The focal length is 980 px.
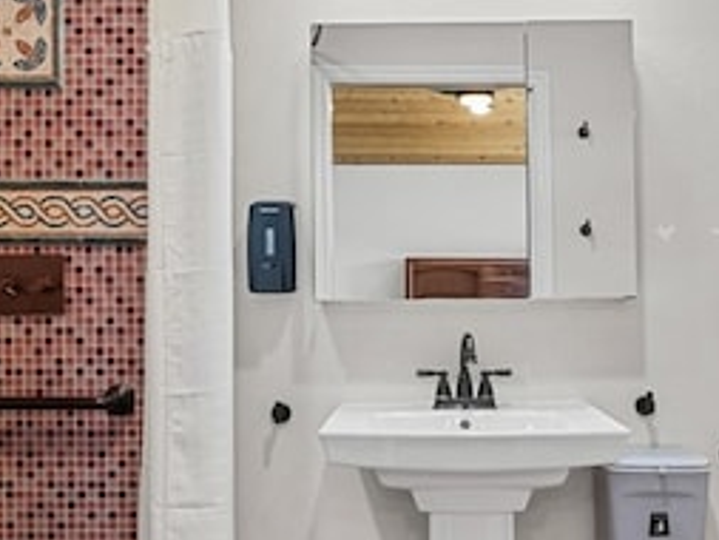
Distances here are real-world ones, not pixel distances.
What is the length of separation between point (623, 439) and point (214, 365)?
879 mm

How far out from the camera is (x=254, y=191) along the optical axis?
97.4 inches

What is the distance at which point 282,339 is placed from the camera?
2449mm

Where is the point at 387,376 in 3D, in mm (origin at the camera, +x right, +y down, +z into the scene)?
(75, 264, 2422)

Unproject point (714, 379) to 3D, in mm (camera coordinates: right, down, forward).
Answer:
(881, 271, 2339)

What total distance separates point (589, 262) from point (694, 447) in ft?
1.74

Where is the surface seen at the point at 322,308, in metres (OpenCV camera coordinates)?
(-0.08, 0.10, 2.44)

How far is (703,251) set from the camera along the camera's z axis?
235 cm

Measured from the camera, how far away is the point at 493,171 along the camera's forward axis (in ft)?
7.75

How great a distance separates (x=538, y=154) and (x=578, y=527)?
0.92 meters

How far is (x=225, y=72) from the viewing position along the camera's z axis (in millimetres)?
2198

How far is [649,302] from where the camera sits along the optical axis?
236 cm

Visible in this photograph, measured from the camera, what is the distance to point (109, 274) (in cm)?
249

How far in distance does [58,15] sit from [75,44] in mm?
79

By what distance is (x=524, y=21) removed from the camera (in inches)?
94.6

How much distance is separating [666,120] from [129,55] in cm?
133

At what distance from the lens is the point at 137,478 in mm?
2475

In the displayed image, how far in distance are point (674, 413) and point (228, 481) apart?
1.08m
